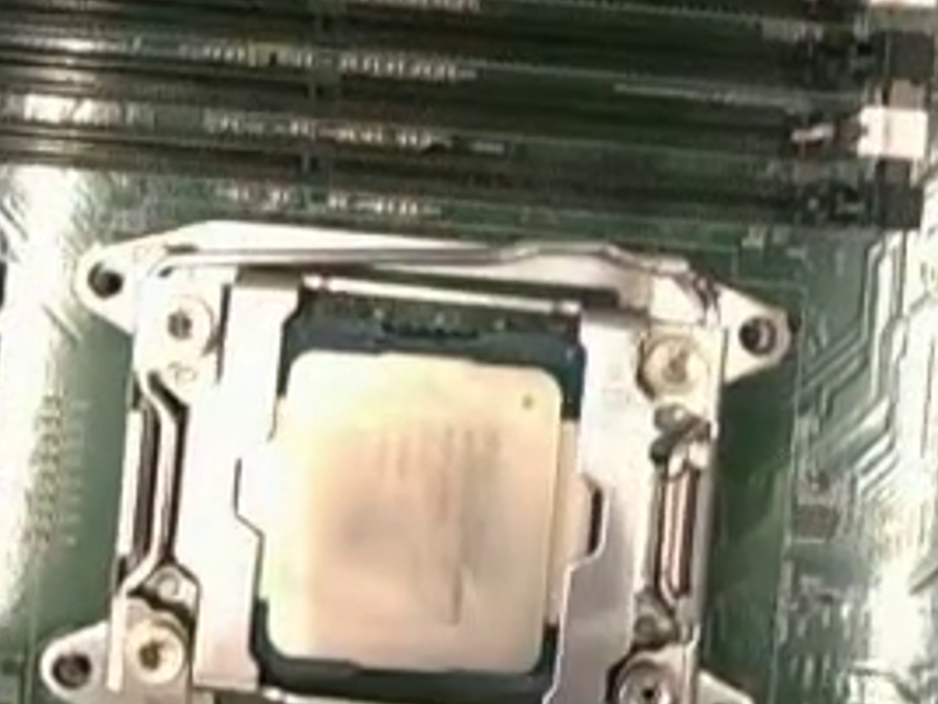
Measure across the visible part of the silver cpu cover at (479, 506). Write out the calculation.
Real span ≈ 8.2 cm
Edge pixels: (127, 480), (710, 523)
Span in pixels = √((710 - 127)² + (523 - 480)²) = 585 px
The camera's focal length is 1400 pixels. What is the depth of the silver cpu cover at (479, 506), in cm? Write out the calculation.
Distance from the camera = focal length · real span / span in pixels = 1400 · 8.2 / 585 = 19.6 cm
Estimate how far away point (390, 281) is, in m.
0.20
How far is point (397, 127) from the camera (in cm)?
20.0
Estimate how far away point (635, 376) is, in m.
0.20
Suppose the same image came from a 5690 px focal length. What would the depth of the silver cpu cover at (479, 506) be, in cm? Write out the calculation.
Distance from the camera = focal length · real span / span in pixels = 5690 · 8.2 / 585 = 79.8 cm
